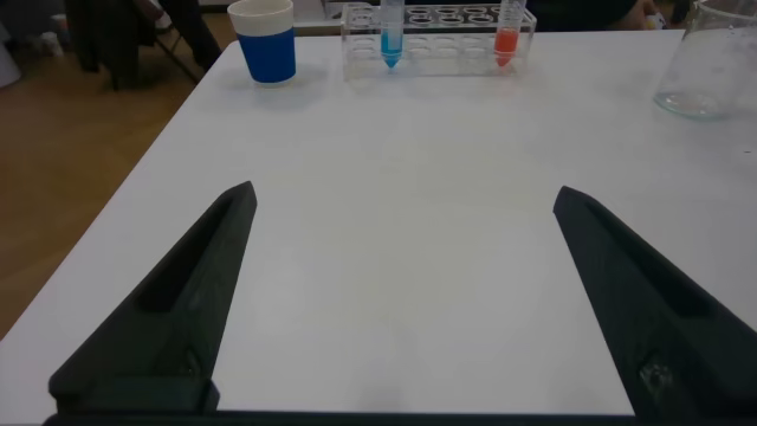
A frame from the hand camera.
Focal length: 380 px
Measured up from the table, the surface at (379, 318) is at 0.0 centimeters.
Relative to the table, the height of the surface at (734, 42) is 8.3 centimeters.
